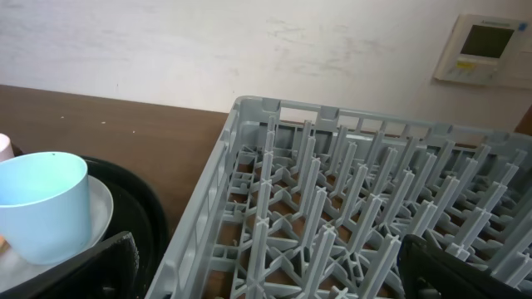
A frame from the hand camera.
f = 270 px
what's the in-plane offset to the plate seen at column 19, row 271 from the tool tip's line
Left: 22 cm; down: 13 cm
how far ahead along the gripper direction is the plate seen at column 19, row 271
10 cm
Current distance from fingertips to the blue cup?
20 cm
